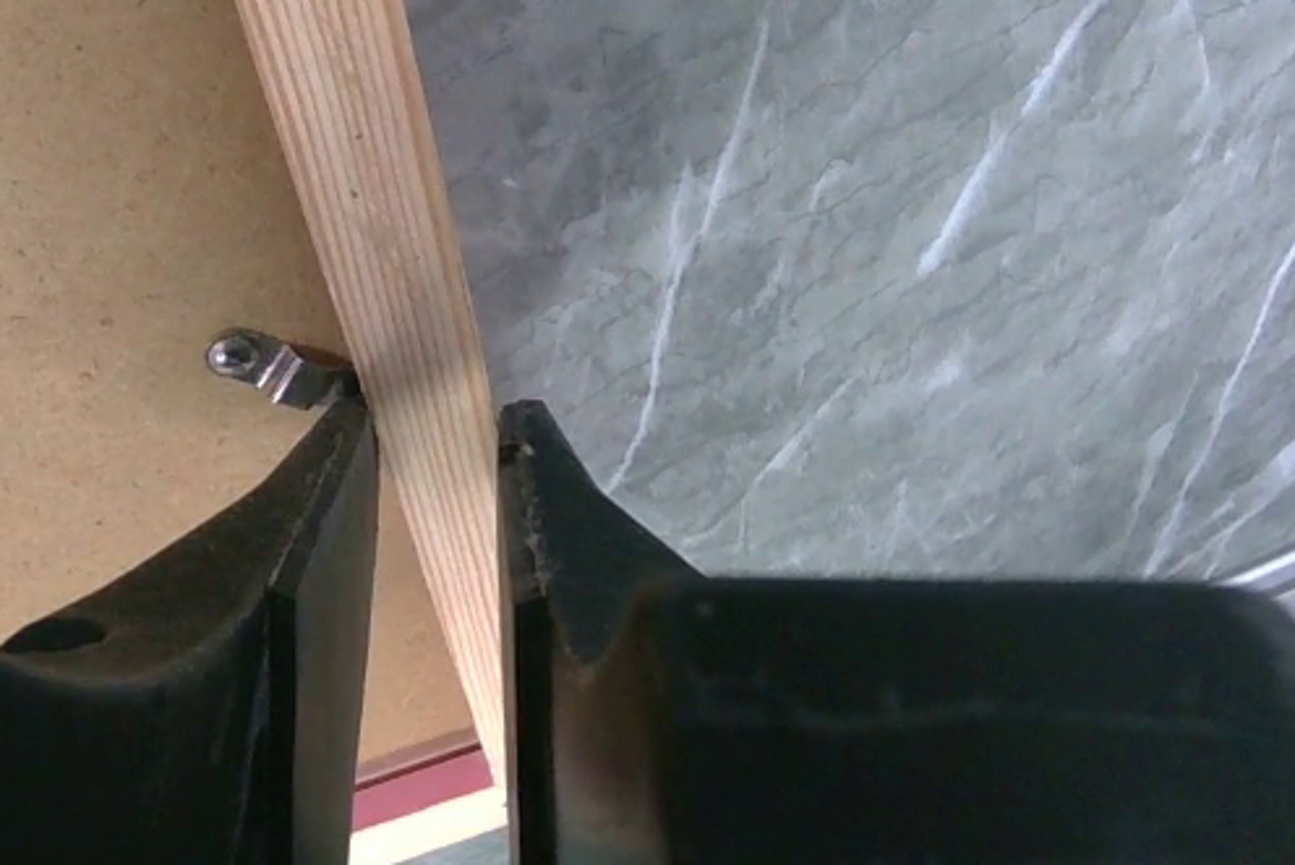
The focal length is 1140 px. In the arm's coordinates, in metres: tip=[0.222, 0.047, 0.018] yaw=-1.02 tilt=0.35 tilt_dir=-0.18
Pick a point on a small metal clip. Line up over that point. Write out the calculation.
Small metal clip: pixel (259, 359)
Spot straight below the gripper: (433, 393)
Gap right in the picture ≈ -0.022 m
Gap up in the picture ≈ 0.004 m
Picture right, in the arm's axes = (cos(yaw), sin(yaw)) = (cos(-1.02), sin(-1.02)) = (0.523, -0.852)
Picture up, in the arm's axes = (-sin(yaw), cos(yaw)) = (0.852, 0.523)
Move = gap right * picture right + gap up * picture up = -0.022 * (0.523, -0.852) + 0.004 * (0.852, 0.523) = (-0.008, 0.021) m
New position = tip + move = (0.222, 0.047) + (-0.008, 0.021) = (0.214, 0.068) m
Distance to move = sqrt((-0.008)^2 + 0.021^2) = 0.022 m
Lined up already (within 0.02 m)? 0.022 >= 0.02, so no
